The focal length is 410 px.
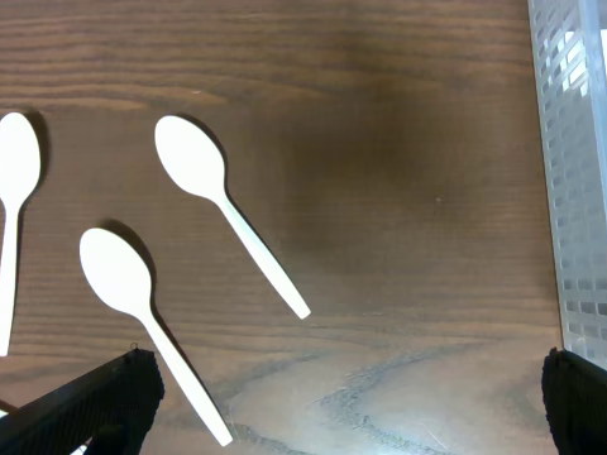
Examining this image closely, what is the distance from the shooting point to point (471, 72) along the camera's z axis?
29.0 centimetres

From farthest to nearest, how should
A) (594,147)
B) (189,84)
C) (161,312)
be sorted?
(189,84) > (161,312) > (594,147)

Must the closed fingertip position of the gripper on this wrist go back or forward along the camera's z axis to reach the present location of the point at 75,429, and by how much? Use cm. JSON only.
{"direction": "back", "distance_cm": 2.2}

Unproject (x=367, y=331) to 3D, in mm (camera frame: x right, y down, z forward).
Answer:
(43, 70, 274)

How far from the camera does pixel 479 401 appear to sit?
0.845ft

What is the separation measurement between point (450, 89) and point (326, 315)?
0.186 metres

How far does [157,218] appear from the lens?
0.999ft

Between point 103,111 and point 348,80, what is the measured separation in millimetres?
185

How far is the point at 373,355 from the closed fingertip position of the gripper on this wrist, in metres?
0.188

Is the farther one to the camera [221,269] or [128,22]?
[128,22]

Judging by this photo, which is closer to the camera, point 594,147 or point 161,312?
point 594,147

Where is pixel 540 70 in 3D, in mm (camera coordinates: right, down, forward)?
(168, -112, 274)

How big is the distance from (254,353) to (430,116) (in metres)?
0.207

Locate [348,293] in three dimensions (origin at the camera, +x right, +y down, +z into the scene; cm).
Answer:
(3.1, 4.5, 27.9)

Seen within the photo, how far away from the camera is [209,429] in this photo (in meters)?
0.279

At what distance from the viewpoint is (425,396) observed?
263mm

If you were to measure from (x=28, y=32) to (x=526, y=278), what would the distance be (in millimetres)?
417

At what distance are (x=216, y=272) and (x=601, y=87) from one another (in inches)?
10.00

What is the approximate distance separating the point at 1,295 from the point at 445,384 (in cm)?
31.5

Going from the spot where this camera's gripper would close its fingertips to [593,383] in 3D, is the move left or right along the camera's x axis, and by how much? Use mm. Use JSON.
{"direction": "right", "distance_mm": 45}

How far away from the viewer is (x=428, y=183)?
0.283m

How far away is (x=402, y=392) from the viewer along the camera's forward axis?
0.870 ft

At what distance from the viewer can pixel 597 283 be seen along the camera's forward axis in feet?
0.659

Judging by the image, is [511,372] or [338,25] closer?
[511,372]

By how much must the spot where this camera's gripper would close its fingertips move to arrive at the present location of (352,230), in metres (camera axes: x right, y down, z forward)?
(0.025, -0.032, 0.190)

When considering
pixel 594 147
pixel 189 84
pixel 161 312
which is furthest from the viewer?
pixel 189 84

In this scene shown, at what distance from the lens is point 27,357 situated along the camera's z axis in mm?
302
